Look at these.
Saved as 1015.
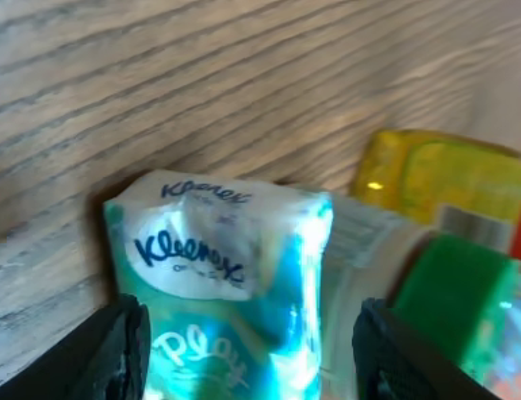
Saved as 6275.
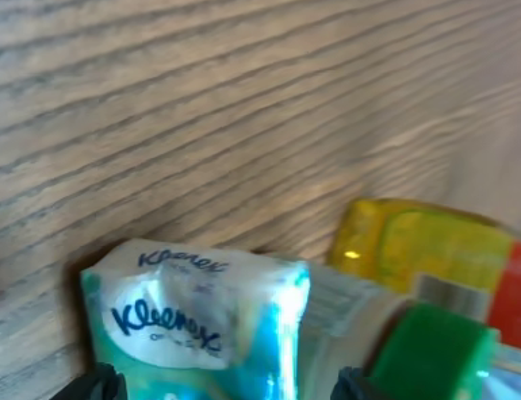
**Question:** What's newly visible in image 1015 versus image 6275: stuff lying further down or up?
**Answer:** Down.

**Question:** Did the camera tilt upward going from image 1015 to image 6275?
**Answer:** Yes.

